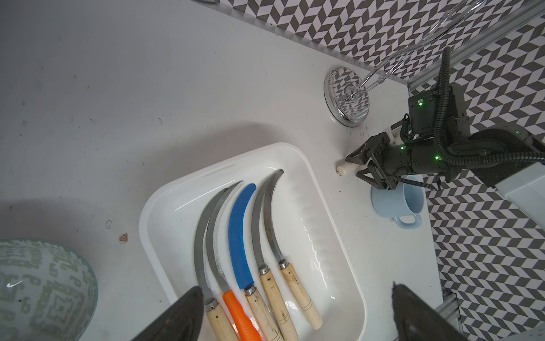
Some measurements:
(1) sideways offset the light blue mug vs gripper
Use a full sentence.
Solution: Centering the tool tip on the light blue mug calls for a sideways translation of 0.257 m right.
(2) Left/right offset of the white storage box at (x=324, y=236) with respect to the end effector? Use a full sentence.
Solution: Compared with the fingertips, the white storage box sits off to the side by 0.075 m right.
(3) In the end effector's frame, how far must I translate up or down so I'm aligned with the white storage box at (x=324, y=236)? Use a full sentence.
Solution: In the gripper's own frame, the vertical correction needed to align with the white storage box at (x=324, y=236) is 0.170 m down.
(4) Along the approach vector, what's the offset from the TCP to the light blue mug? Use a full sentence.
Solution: The light blue mug lies ahead of the gripper tips, along the gripper axis, by 0.309 m.
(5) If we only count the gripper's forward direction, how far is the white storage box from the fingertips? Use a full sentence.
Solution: In the gripper's forward direction, the gap from the tips to the white storage box measures 0.223 m.
